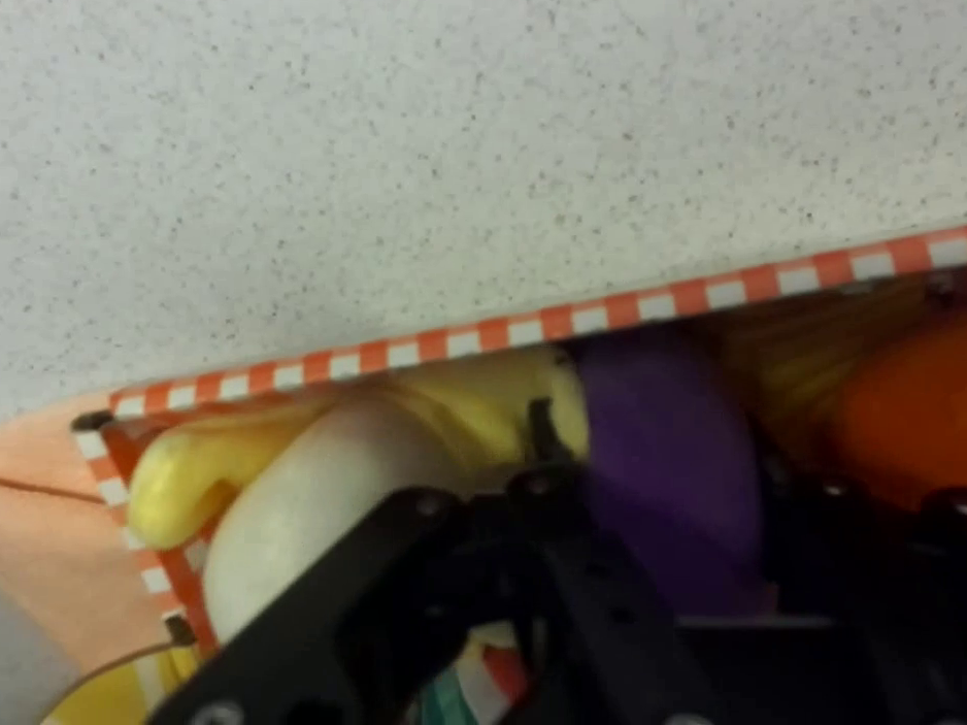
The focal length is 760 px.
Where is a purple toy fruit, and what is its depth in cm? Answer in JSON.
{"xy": [671, 427], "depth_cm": 14.5}
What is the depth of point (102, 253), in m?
0.236
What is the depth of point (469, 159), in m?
0.210
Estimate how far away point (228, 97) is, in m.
0.213
